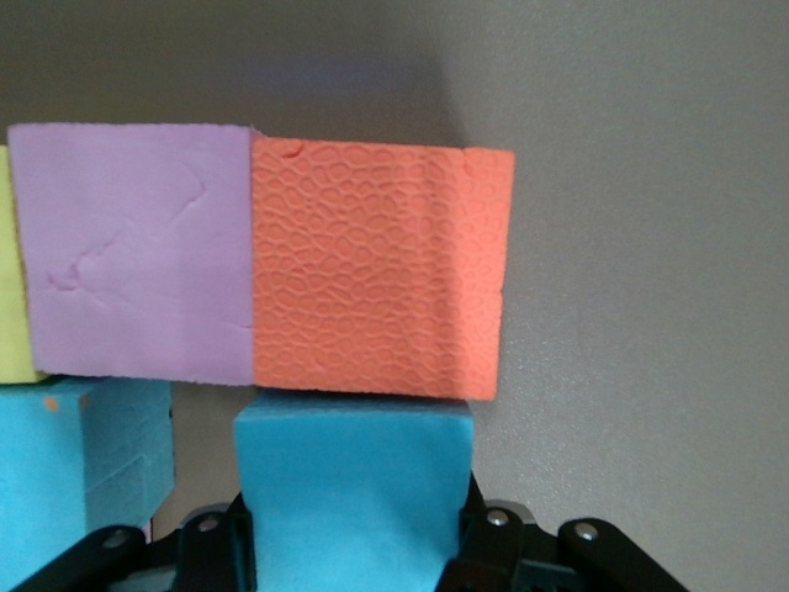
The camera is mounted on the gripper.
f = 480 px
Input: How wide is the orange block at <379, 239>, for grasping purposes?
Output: approximately 2.3 inches
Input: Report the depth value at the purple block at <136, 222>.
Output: approximately 4.5 inches
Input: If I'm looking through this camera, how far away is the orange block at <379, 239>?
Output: approximately 4.3 inches
